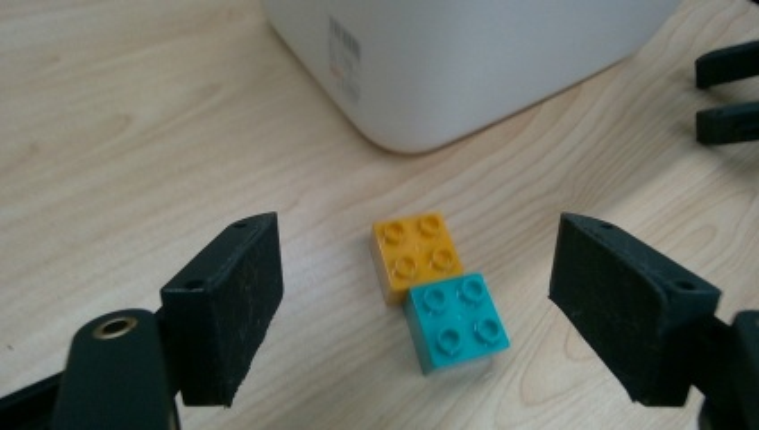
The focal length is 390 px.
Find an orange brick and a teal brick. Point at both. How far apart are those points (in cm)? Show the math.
Orange brick: pixel (416, 251), depth ≈ 16.3 cm
Teal brick: pixel (457, 321), depth ≈ 14.9 cm
Offset across the image ≈ 2.9 cm
Depth offset = 16.3 - 14.9 = 1.4 cm
Distance = √(offset across the image² + depth offset²) = √(2.9² + 1.4²) = 3.2 cm
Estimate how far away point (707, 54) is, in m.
0.265
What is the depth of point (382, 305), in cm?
16.9
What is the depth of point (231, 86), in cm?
22.5
